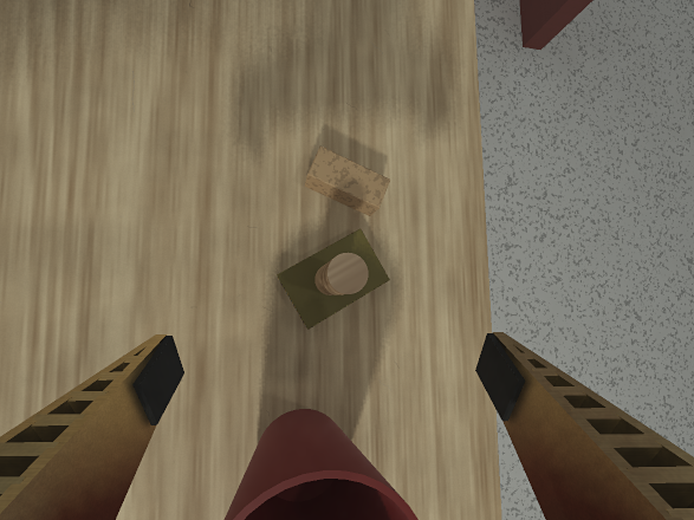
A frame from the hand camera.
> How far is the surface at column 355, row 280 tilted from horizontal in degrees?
0°
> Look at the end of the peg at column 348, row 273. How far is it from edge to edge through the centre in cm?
2 cm
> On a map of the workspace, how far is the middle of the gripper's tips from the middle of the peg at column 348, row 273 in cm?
4 cm
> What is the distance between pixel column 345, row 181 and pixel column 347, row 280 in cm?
9 cm
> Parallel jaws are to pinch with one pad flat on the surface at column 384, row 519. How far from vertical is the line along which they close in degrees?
83°
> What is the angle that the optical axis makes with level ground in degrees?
76°
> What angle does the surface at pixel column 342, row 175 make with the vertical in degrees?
90°
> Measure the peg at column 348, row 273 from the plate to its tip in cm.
6 cm
